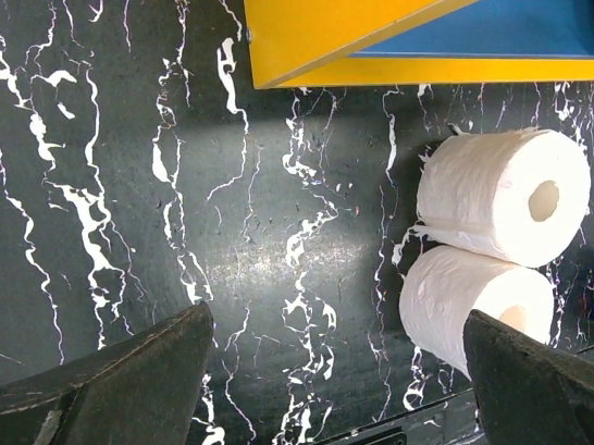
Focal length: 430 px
For someone facing the lens head-on, which arm, left or right, could reach the cream-wrapped roll at column 450, row 282 without crossing their body? -> left
If the photo were flipped upside down, which of the cream-wrapped roll at column 450, row 282 or the white roll at column 506, row 196 would end up nearer the bottom edge? -> the white roll
